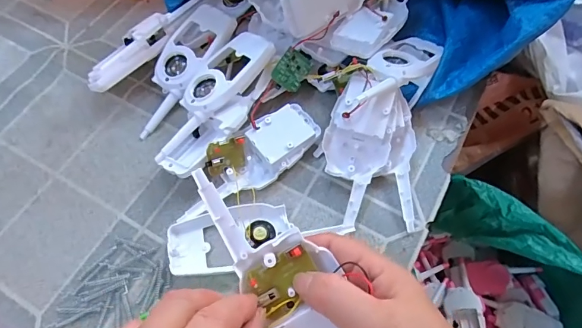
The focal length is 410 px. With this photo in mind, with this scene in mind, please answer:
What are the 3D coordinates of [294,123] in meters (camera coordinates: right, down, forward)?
(0.004, -0.041, 0.420)

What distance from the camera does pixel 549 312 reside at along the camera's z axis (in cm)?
77.5

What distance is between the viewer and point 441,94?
43.1 centimetres

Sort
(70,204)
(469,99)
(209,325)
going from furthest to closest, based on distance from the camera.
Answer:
(469,99)
(70,204)
(209,325)

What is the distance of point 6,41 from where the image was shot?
1.685 feet

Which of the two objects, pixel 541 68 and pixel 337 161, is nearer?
pixel 337 161

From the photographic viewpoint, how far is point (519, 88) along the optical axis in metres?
0.952

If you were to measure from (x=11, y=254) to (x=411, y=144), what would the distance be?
402 mm

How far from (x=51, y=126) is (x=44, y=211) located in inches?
3.91

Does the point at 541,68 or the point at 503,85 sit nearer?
the point at 541,68

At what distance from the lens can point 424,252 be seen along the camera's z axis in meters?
0.846

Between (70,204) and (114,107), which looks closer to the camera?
(70,204)

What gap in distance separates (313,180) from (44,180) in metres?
0.276

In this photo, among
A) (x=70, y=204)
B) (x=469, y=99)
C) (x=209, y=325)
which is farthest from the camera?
(x=469, y=99)

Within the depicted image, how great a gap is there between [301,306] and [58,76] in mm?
415

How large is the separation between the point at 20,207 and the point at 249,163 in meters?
0.232

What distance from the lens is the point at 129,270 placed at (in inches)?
14.72

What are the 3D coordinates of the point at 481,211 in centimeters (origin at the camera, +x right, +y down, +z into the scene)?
(35.5, 8.9, 76.2)

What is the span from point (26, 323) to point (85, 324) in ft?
0.169

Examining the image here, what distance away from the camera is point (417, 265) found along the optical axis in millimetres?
829

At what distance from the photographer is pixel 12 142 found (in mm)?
445

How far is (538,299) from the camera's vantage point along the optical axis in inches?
31.42

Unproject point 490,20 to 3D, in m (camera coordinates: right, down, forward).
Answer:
(0.231, -0.167, 0.476)
